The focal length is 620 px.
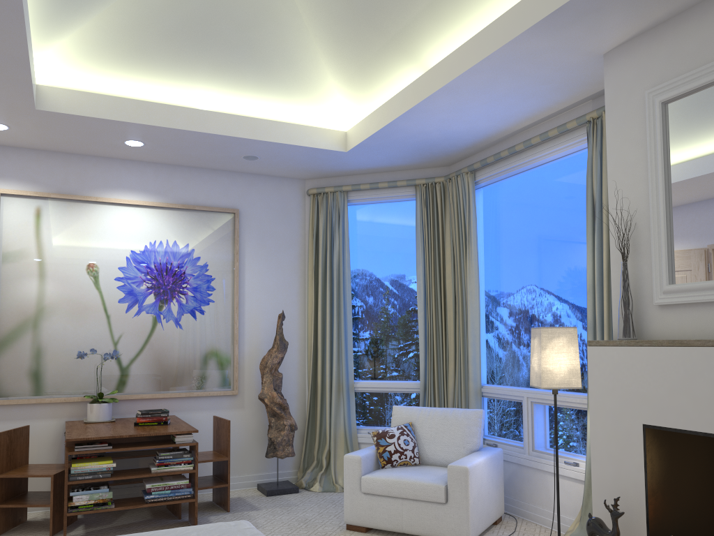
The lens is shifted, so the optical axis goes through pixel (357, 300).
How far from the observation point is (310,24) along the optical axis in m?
3.80

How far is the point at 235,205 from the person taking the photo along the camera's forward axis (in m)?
4.93

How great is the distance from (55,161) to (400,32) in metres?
2.61

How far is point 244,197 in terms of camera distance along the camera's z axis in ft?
16.3

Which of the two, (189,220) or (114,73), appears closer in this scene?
(114,73)

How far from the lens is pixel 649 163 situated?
268cm

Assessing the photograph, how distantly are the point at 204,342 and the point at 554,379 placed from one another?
2.69m

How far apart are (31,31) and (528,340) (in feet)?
11.2

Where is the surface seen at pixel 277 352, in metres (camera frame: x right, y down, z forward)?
(-0.61, 0.40, 4.77)

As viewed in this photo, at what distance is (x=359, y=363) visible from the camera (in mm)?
5036

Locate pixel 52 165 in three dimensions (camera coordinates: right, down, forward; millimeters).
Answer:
(-2159, -965, 4379)

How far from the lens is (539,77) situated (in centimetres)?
321

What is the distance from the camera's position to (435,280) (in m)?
4.79

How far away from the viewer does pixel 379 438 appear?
12.8ft

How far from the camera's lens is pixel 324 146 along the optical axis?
4379 millimetres

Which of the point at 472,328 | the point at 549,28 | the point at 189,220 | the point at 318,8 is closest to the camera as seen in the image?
the point at 549,28

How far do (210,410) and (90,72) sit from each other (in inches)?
97.8

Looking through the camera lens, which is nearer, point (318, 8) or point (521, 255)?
point (318, 8)

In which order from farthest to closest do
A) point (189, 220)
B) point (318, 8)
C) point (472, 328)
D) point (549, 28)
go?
point (189, 220) > point (472, 328) > point (318, 8) > point (549, 28)

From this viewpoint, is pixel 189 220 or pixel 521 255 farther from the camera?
pixel 189 220

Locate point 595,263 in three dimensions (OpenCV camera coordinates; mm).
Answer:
(1297, -205, 3352)

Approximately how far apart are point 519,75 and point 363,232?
2.15 m

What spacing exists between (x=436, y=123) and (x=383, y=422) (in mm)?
2320
